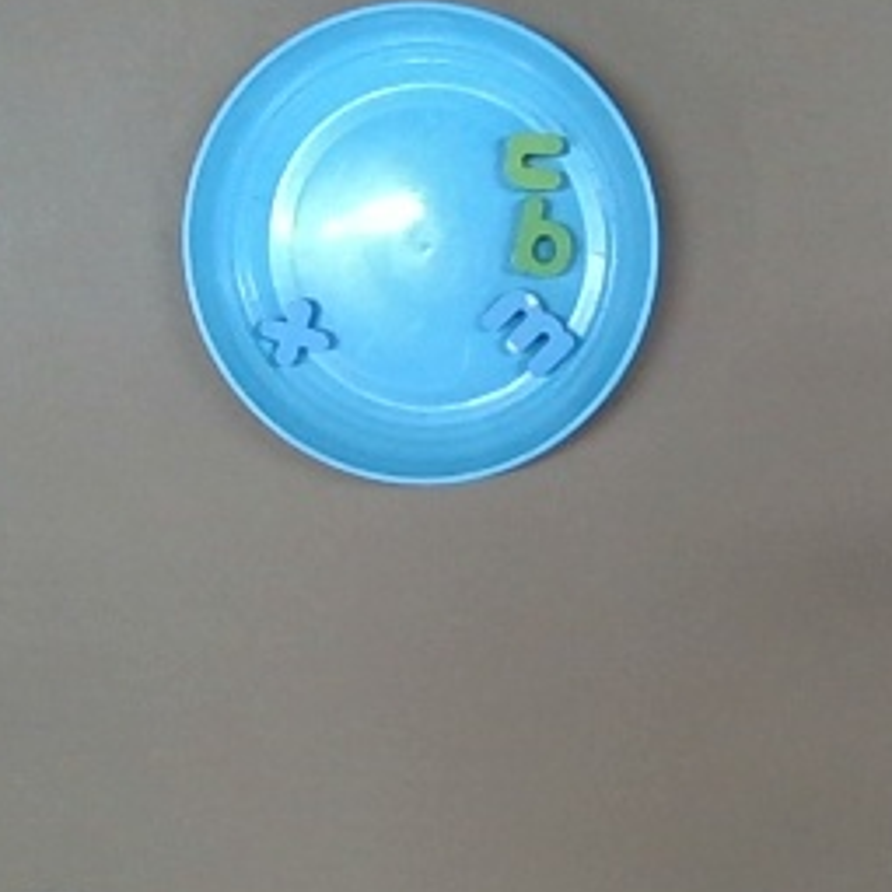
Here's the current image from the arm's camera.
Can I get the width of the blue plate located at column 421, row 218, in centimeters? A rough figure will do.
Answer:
20 cm
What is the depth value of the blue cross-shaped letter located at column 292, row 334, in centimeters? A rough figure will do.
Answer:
59 cm
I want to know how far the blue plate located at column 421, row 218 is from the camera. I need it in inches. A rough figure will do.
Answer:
23 in
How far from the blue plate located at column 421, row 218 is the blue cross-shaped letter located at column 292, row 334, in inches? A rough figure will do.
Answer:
3 in
